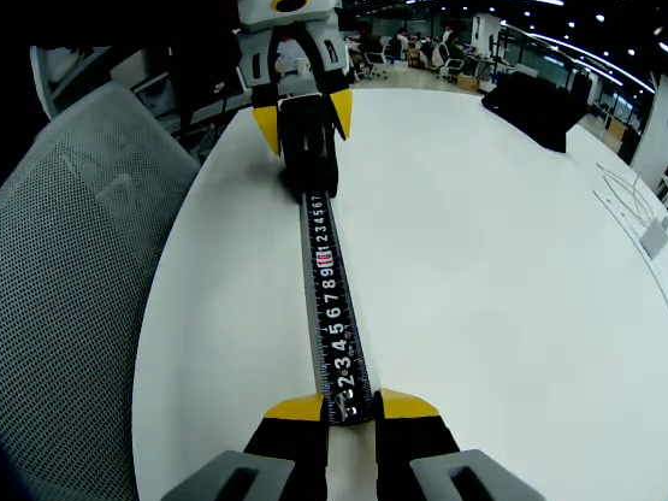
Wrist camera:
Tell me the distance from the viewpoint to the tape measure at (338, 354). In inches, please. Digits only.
5.2
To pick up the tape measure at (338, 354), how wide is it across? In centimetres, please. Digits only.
2.6
